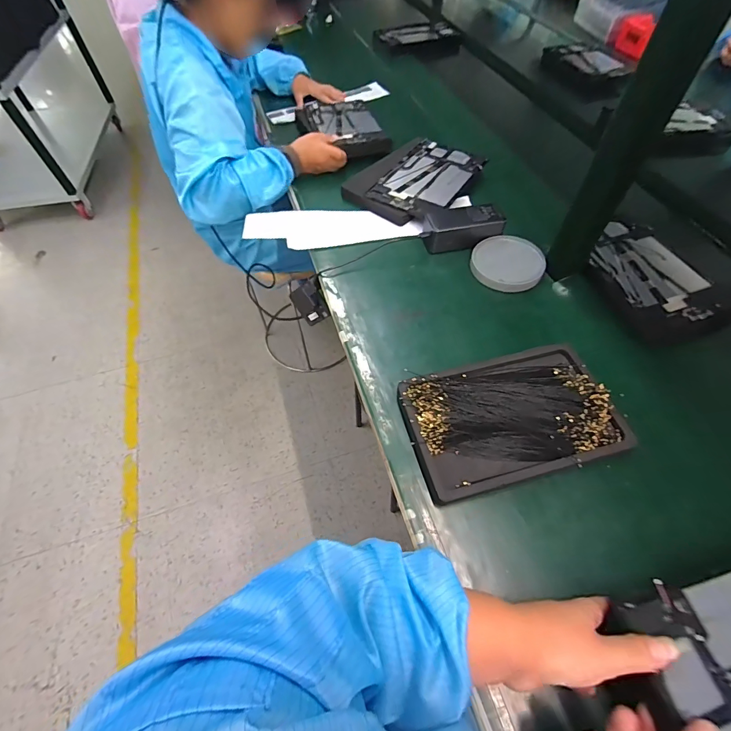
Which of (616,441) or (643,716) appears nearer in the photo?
(643,716)

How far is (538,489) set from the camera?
1.396ft

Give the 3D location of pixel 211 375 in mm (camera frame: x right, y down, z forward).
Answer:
(-560, 35, 1368)

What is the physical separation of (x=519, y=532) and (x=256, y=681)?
1.034 ft

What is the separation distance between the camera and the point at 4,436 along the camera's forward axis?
1196mm

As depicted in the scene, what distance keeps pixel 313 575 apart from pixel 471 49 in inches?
59.66

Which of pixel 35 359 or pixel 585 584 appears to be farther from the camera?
pixel 35 359

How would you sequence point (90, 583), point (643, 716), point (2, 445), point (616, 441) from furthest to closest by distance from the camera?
point (2, 445) → point (90, 583) → point (616, 441) → point (643, 716)

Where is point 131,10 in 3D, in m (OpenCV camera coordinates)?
(-0.629, -0.957, 1.015)

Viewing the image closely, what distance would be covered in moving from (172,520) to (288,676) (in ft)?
3.588

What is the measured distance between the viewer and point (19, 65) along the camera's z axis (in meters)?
1.410

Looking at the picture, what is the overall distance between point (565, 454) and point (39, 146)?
2058 millimetres

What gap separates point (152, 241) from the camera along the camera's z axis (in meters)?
1.653

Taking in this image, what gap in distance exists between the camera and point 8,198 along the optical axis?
5.421 ft

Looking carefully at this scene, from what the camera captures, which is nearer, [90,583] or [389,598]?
[389,598]

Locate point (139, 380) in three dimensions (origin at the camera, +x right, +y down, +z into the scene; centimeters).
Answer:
(-79.9, 5.4, 133.5)

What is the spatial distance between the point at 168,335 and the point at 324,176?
0.933 metres

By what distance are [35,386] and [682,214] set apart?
185.5cm

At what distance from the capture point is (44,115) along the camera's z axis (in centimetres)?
203.6

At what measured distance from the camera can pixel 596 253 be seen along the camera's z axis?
0.607 m

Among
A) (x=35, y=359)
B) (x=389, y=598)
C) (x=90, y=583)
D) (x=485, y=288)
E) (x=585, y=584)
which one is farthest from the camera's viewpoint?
(x=35, y=359)

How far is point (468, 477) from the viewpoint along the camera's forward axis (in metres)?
0.422

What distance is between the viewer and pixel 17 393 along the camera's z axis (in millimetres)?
1279
